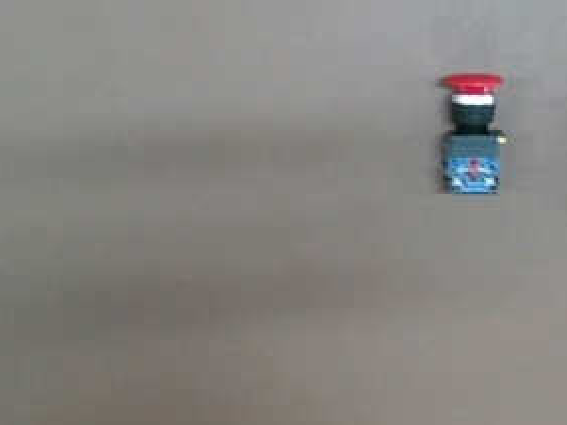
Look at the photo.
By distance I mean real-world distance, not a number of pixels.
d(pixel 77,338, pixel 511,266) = 0.31 m.
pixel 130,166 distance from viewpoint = 0.55 m.
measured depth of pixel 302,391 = 0.57 m.
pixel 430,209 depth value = 0.53 m.
